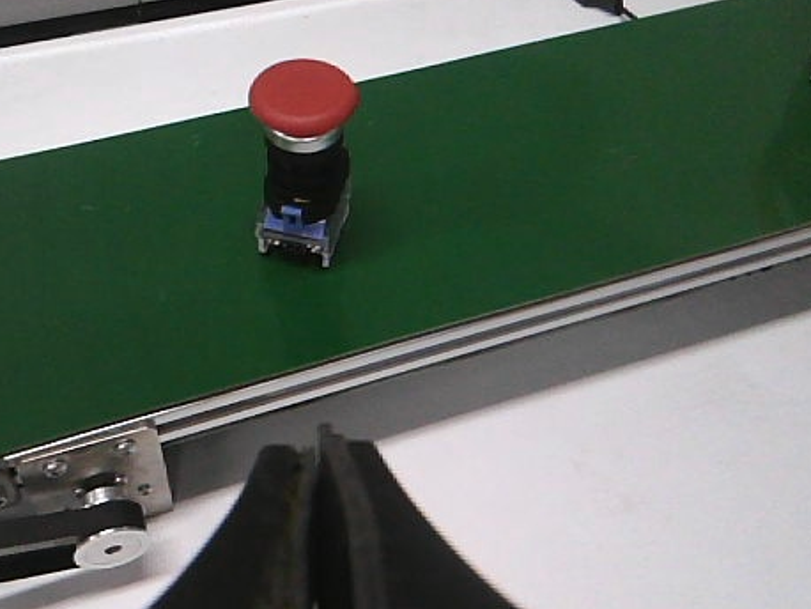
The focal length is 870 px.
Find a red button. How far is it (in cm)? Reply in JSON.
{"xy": [301, 98], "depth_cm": 28.8}
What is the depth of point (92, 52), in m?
0.547
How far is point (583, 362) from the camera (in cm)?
40.2
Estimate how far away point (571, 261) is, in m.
0.350
